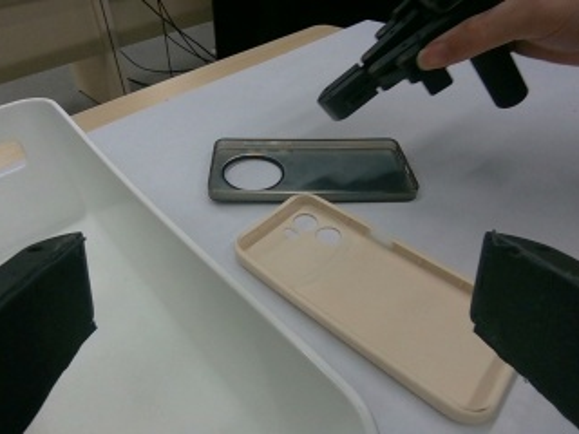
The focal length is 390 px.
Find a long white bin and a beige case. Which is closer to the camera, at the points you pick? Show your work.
Long white bin: pixel (189, 366), depth: about 21.0 cm
Beige case: pixel (386, 299), depth: about 23.8 cm
Depths: 21.0 < 23.8
Closer to the camera: long white bin
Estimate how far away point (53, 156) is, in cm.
27.2
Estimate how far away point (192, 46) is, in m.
1.895
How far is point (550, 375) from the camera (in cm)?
7.1
